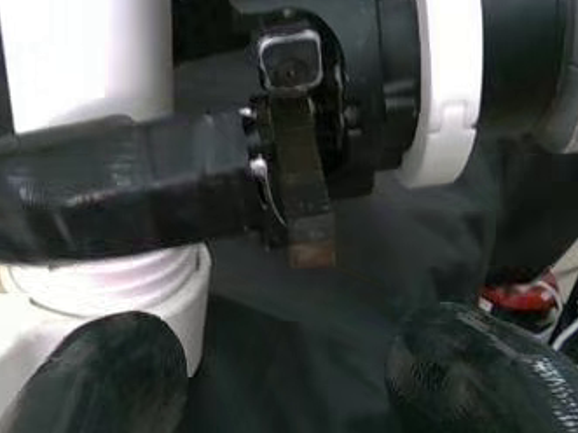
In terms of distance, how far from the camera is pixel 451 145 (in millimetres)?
141

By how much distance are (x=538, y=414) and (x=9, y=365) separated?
12.5 centimetres

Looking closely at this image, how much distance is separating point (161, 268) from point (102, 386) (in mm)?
93

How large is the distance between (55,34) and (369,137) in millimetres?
64

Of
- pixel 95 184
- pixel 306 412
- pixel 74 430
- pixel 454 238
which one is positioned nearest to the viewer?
pixel 74 430

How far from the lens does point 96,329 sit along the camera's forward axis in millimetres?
88

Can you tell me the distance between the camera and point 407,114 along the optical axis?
0.140 metres

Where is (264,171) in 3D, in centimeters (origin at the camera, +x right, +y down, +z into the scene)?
(-0.5, -0.8, 13.6)

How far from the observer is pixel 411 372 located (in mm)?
92

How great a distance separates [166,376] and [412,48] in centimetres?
7.7

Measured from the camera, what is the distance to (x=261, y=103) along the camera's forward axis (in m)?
0.139

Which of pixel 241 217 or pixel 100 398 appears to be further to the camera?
pixel 241 217

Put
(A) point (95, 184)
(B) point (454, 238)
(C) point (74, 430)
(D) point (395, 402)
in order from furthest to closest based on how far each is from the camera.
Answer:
(B) point (454, 238) > (A) point (95, 184) > (D) point (395, 402) > (C) point (74, 430)

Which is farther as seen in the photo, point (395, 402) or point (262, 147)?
point (262, 147)

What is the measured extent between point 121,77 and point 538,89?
8.3cm

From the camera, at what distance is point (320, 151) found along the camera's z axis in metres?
0.140

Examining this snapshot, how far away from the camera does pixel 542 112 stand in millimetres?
153

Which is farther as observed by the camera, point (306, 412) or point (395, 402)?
point (306, 412)

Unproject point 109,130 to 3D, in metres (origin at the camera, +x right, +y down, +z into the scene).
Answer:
(-0.033, -0.016, 0.133)

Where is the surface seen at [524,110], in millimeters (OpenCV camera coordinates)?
(48, -21, 152)

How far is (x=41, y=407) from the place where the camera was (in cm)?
6.7

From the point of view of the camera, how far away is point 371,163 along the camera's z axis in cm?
14.4
